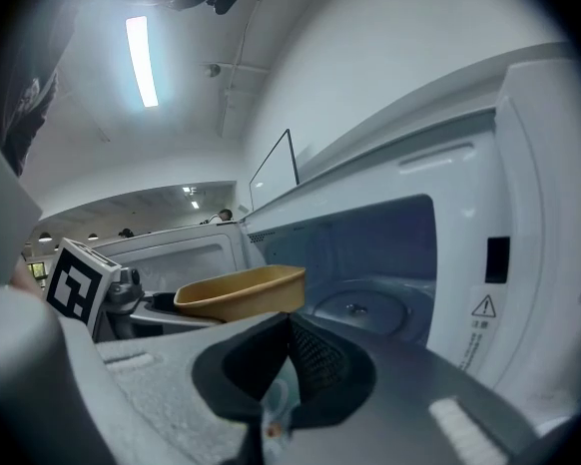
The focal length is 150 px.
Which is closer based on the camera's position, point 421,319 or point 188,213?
point 421,319

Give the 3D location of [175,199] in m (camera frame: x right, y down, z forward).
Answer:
(-3.781, -1.134, 4.206)

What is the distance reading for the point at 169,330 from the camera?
94 mm

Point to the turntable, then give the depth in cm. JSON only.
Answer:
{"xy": [358, 308], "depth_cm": 26.0}

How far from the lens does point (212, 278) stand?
22.2cm

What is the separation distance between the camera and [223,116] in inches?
84.33

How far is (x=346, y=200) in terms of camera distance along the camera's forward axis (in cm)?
10.6

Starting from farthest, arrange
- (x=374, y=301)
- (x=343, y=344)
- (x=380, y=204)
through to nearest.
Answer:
(x=374, y=301) > (x=380, y=204) > (x=343, y=344)

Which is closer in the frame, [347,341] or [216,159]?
[347,341]

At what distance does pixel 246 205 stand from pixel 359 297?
2.81m

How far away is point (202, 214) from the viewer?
463.8 cm

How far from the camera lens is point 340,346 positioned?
6.4 centimetres

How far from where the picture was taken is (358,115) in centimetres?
69.2

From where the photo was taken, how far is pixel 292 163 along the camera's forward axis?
1.04 meters

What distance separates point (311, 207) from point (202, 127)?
3.46m

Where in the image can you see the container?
[241,291]

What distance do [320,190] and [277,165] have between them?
1.27 meters

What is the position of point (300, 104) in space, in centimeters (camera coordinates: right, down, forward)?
(9.2, -112.3, 109.8)

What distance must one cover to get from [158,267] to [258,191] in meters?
1.70
